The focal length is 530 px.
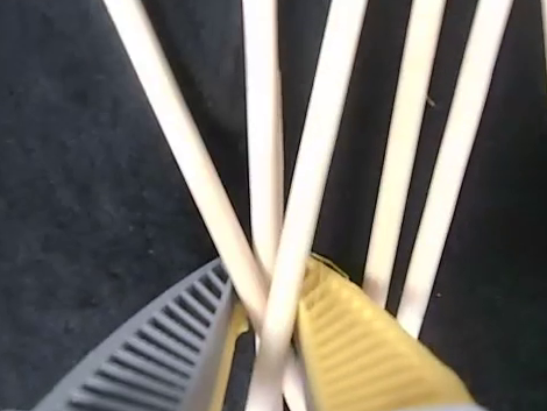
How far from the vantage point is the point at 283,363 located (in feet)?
0.389

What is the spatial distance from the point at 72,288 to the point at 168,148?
0.148ft

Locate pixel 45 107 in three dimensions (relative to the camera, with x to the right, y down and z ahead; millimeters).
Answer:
(-50, -21, 116)

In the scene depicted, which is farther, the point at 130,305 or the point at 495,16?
the point at 130,305

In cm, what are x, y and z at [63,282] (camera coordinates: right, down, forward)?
(-5.2, 1.9, 13.4)

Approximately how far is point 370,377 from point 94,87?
0.265ft

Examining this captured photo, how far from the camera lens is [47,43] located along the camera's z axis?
111mm

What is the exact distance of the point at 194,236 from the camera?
0.418 feet

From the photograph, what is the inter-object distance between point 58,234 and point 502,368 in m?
0.113

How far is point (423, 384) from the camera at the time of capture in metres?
0.088

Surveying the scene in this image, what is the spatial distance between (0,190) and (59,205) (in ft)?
0.046

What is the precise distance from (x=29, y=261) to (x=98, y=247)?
0.018 m

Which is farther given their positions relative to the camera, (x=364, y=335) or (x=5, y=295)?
(x=5, y=295)

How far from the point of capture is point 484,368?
132 mm

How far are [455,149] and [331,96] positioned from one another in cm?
3.1

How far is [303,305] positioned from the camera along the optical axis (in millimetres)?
113

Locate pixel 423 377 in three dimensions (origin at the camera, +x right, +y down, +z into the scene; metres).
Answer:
(0.025, 0.029, 0.089)

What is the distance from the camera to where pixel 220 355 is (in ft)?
0.351

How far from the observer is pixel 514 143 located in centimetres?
11.0

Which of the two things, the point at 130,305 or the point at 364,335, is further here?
the point at 130,305

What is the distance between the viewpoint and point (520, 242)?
0.118 metres
